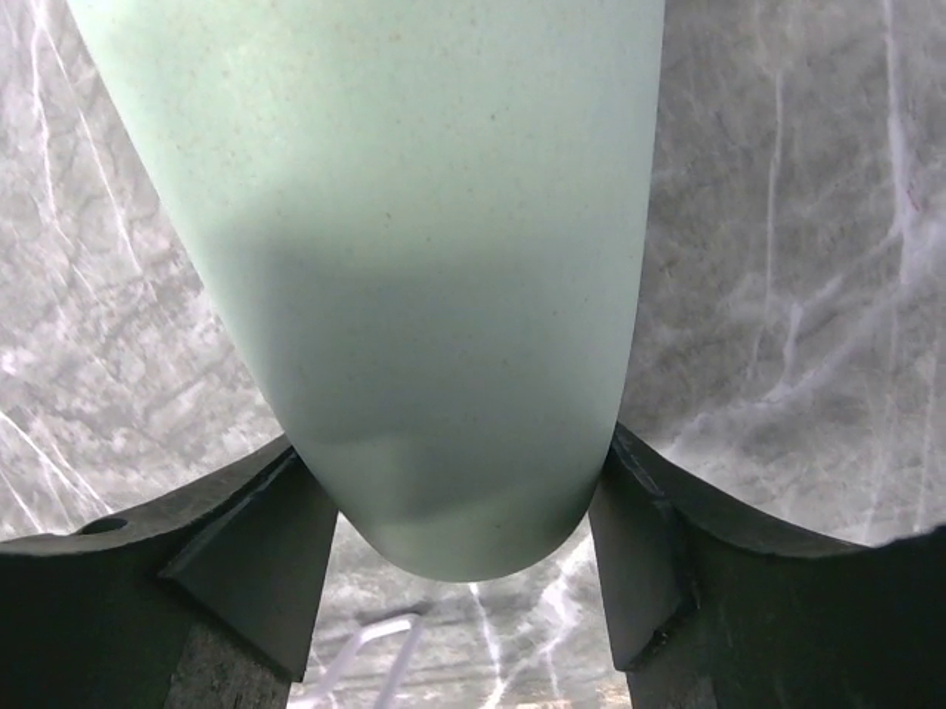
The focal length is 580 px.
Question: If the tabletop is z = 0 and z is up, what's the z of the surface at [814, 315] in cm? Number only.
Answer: 0.0

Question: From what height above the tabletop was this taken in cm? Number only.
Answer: 13.1

